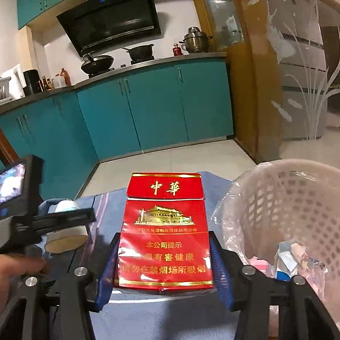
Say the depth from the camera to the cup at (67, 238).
24.5 cm

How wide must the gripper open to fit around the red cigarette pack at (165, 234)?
5.4 cm

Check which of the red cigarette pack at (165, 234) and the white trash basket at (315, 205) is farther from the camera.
the white trash basket

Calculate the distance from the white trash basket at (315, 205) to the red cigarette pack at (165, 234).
29.7 cm

